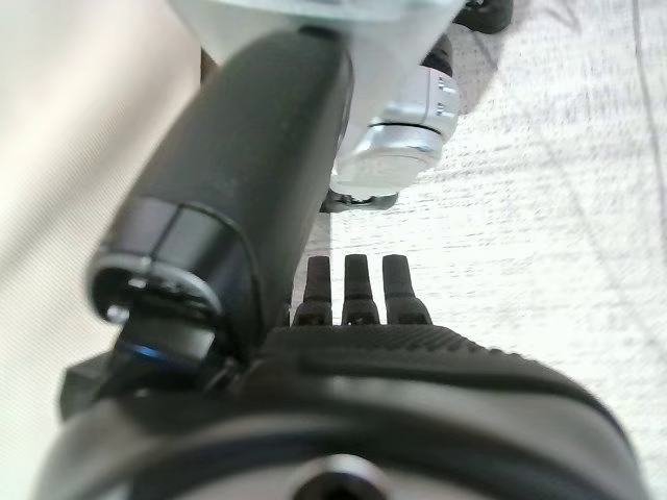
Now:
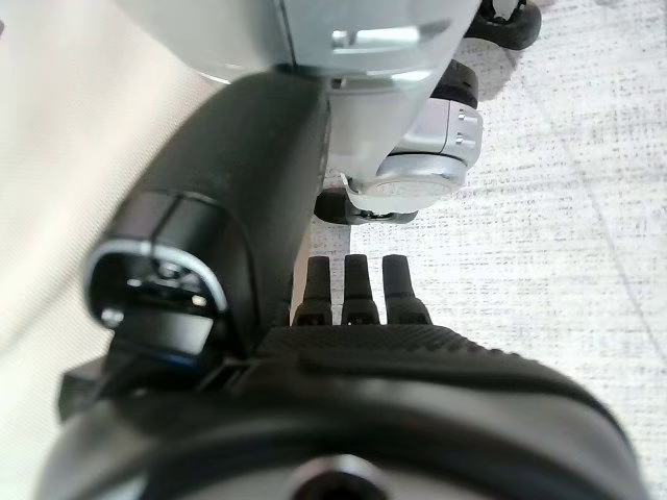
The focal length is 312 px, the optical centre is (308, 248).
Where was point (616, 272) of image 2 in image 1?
[596, 248]
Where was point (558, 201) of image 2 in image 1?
[535, 181]
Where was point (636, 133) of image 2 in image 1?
[608, 112]
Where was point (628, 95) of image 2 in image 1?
[599, 75]
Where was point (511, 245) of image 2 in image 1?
[492, 226]
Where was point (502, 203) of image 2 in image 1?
[481, 185]
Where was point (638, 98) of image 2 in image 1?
[608, 78]
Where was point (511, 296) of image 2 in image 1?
[495, 277]
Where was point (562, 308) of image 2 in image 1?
[545, 287]
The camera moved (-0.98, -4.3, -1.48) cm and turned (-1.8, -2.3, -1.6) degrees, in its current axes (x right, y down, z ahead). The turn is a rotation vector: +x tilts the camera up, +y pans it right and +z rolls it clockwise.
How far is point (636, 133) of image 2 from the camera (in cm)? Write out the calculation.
Match in image 1: (608, 112)
Lens distortion: small
Corrected for the turn = (608, 112) rotated by (1.8, 2.3, 1.6) degrees = (642, 103)
Parallax in y = 103 - 133 = -30 px
Pixels from centre = 103 - 248 = -145 px
Depth = (focal length * move down - pixels from centre * move ahead) / parallax = (312 * (-4.3) - (-145) * (-1.48)) / (-30) = (-1341.6 - 214.6) / (-30) = -1556.2 / (-30) = 51.9 cm
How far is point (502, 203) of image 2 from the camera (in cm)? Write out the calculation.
Match in image 1: (481, 185)
Lens distortion: small
Corrected for the turn = (481, 185) rotated by (1.8, 2.3, 1.6) degrees = (501, 178)
Parallax in y = 178 - 203 = -25 px
Pixels from centre = 178 - 248 = -70 px
Depth = (focal length * move down - pixels from centre * move ahead) / parallax = (312 * (-4.3) - (-70) * (-1.48)) / (-25) = (-1341.6 - 103.6) / (-25) = -1445.2 / (-25) = 57.8 cm
